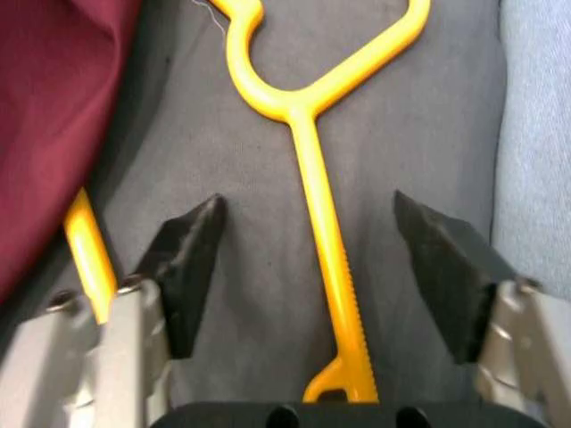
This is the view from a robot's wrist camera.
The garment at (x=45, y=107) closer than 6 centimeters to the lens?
no
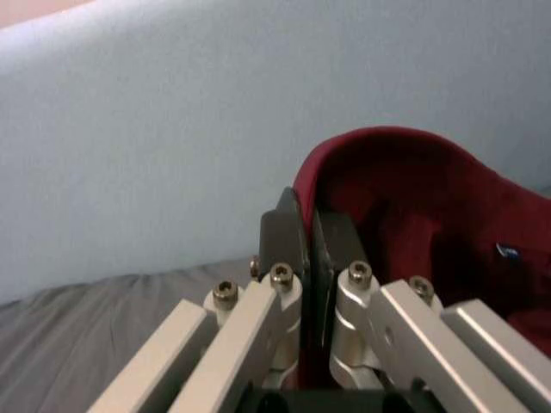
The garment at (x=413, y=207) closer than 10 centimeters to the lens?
no
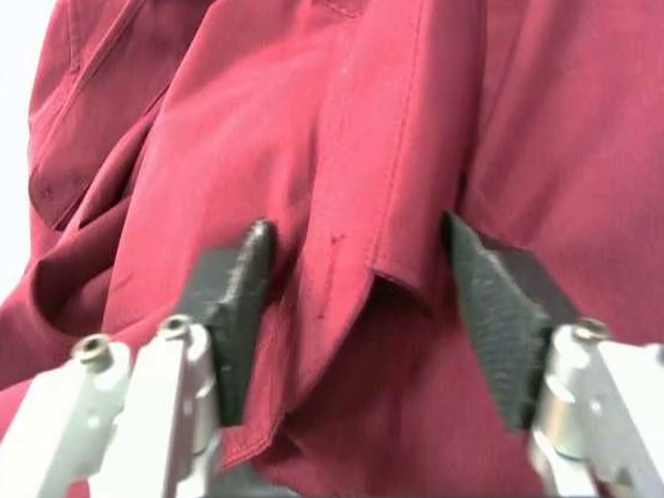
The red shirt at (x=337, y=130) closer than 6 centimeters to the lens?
no
